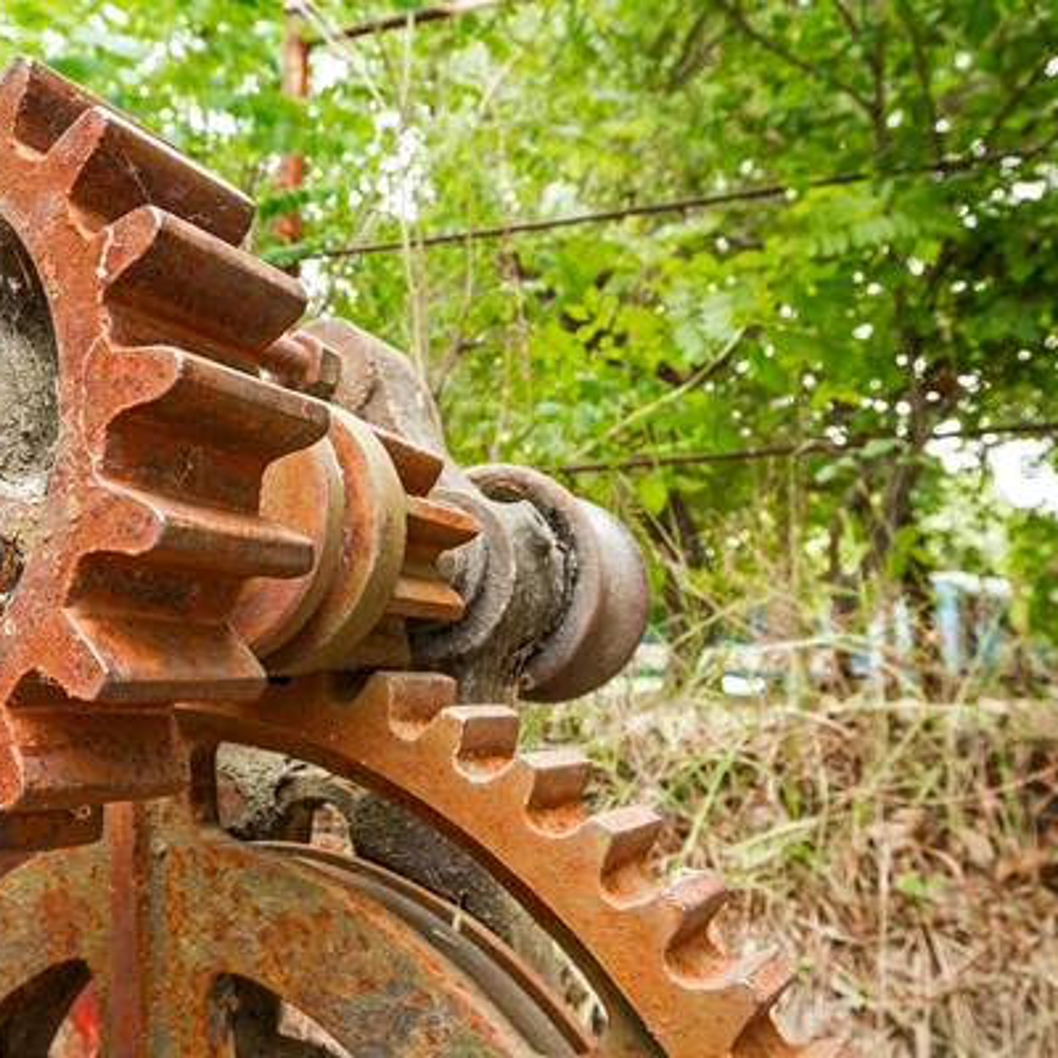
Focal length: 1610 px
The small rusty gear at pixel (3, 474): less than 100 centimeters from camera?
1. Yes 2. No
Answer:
1
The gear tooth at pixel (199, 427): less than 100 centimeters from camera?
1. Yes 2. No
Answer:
1
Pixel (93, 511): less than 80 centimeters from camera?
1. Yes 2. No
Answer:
1
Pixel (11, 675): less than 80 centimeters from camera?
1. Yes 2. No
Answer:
1
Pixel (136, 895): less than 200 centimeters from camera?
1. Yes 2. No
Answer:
1
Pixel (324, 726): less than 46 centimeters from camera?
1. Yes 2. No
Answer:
2
